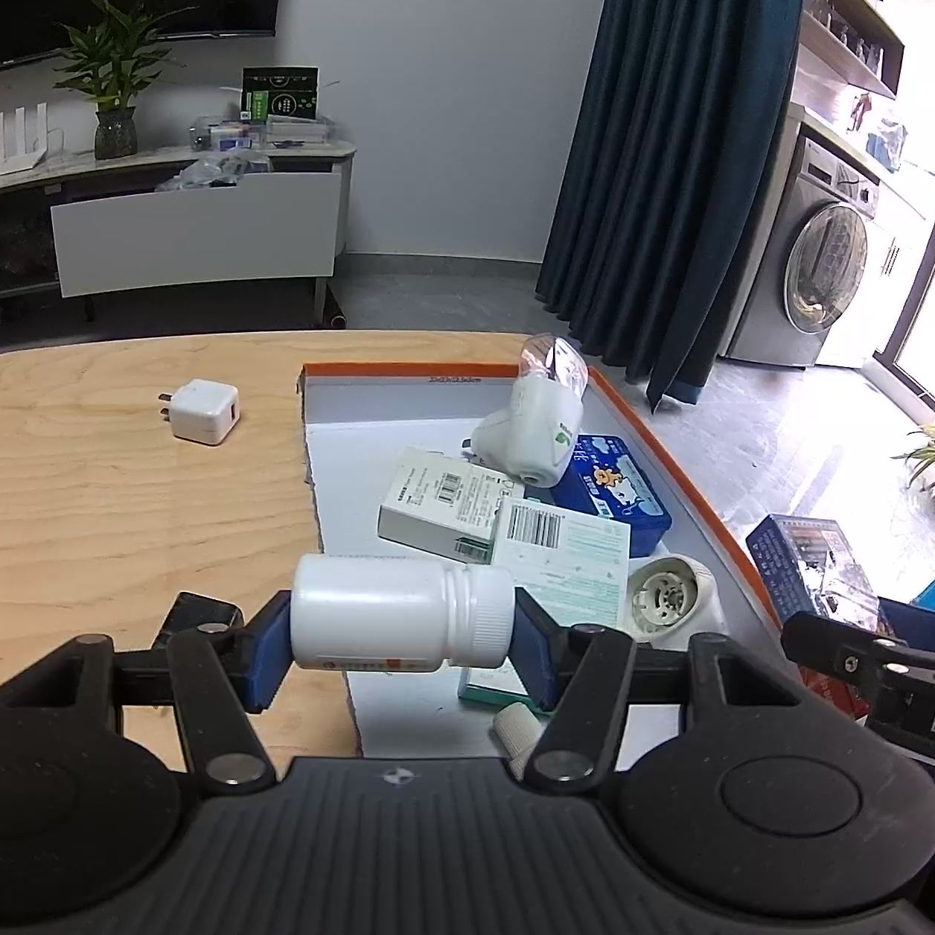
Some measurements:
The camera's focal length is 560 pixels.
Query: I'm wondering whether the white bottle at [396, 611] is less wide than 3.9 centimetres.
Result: Yes
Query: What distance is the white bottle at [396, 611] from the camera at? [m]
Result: About 0.13 metres
